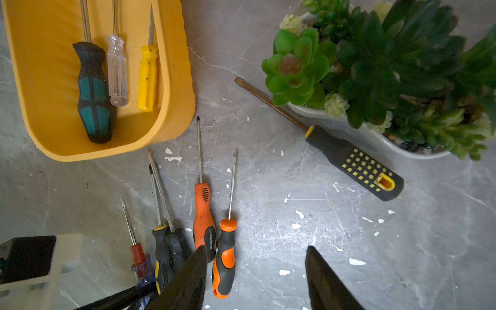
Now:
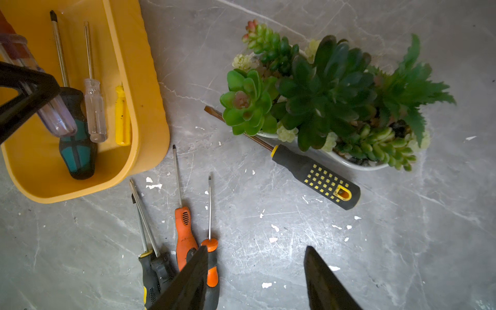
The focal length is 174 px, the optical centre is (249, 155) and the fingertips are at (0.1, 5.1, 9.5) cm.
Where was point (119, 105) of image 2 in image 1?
[145, 66]
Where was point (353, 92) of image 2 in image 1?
[435, 59]
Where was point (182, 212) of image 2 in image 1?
[202, 187]
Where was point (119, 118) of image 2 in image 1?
[144, 80]
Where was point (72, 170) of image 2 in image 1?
[90, 131]
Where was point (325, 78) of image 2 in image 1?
[400, 41]
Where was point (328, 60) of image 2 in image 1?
[408, 19]
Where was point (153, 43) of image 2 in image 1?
[184, 2]
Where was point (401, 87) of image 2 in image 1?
[486, 62]
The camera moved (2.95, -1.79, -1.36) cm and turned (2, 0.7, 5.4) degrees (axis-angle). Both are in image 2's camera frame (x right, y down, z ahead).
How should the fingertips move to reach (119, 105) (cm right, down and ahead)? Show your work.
Same point in image 1: (145, 66)
Lens distortion: small, but non-square pixels can throw off triangulation
Depth by eye ≈ 21.7 cm
Right of the camera ≈ -16.2 cm
Down from the camera ≈ -5.8 cm
Offset = (right, down, depth) − fingertips = (-16.2, -5.8, 21.7) − (0.1, 5.1, 9.5) = (-16.3, -10.9, 12.2) cm
Between the fingers? no
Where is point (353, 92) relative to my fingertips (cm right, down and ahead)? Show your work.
Same point in image 1: (435, 59)
Lens distortion: small
Corrected for the turn = (435, 59) rotated by (-2, -0.7, -5.4) degrees = (418, 52)
Shift in x = 418 − 353 = 65 px
Pixels from centre = 418 − 249 = 169 px
Depth = (focal length × move right − pixels from centre × move ahead) ÷ shift = (174 × 2.95 − 169 × (-1.36)) ÷ 65 = (513.3 − (-229.84)) ÷ 65 = 743.14 ÷ 65 = 11.4 cm
Right of the camera ≈ 6.8 cm
Down from the camera ≈ -3.8 cm
Offset = (right, down, depth) − fingertips = (6.8, -3.8, 11.4) − (0.1, 5.1, 9.5) = (6.7, -8.9, 1.9) cm
Between the fingers? no
